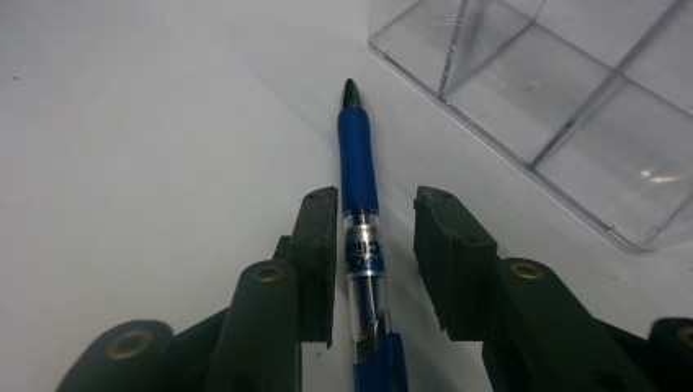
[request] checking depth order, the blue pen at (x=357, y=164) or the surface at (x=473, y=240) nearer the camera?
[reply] The surface at (x=473, y=240).
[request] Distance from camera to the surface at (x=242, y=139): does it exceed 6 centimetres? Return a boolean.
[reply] True
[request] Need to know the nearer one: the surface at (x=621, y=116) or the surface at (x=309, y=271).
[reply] The surface at (x=309, y=271).
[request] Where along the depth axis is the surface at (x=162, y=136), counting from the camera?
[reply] About 13.8 centimetres.
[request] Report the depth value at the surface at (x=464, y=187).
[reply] About 12.1 centimetres.
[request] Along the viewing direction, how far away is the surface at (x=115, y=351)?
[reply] About 5.1 centimetres.
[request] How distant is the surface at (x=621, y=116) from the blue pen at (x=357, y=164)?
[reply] About 10.2 centimetres.
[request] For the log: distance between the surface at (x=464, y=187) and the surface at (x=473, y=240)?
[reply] About 5.4 centimetres.
